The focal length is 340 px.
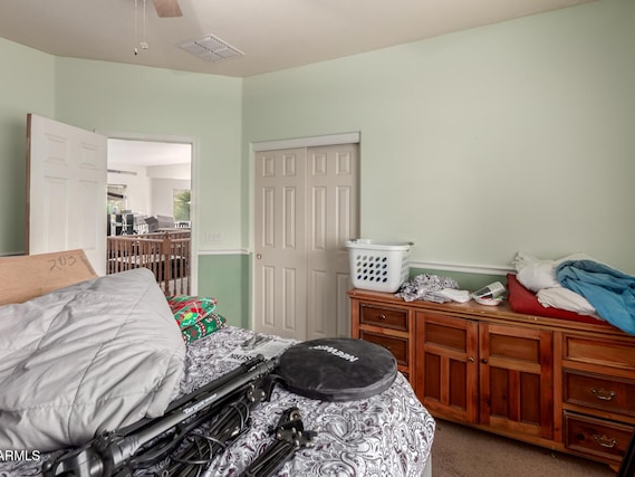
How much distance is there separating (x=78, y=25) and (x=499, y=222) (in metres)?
3.43

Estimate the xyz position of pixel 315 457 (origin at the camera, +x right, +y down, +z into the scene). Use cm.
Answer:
(-1, 49, 76)

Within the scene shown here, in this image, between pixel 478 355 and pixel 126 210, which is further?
pixel 126 210

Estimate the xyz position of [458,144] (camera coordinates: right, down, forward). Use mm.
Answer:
(1062, -708, 2600)

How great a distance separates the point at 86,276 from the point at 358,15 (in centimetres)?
237

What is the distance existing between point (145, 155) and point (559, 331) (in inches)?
352

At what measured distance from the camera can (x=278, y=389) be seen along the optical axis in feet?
3.51

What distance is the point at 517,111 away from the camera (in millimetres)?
2420

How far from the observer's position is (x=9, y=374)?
2.74 ft

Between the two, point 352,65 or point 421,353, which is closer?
point 421,353

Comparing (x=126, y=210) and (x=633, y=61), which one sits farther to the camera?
(x=126, y=210)

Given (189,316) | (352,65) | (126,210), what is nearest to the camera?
(189,316)

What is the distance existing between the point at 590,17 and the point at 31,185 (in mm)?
4061

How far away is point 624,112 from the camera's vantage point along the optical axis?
7.03 ft

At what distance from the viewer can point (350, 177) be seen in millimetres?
3117

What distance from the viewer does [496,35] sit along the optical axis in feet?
8.14

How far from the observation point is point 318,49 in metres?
2.94

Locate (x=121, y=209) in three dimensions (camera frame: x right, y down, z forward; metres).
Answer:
(-5.51, -0.81, 9.67)

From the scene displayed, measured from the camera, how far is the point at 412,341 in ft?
7.53

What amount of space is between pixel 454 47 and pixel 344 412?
107 inches

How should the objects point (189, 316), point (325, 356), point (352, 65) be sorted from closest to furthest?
1. point (325, 356)
2. point (189, 316)
3. point (352, 65)

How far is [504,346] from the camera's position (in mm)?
2010

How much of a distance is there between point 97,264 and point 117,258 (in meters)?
2.49
